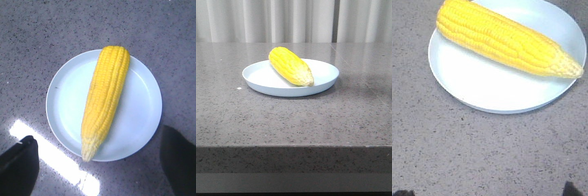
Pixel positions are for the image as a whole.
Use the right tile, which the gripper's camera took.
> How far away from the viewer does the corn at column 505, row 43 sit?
Approximately 35.7 centimeters.
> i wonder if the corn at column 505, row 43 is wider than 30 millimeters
yes
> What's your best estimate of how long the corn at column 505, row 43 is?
17.8 centimeters.
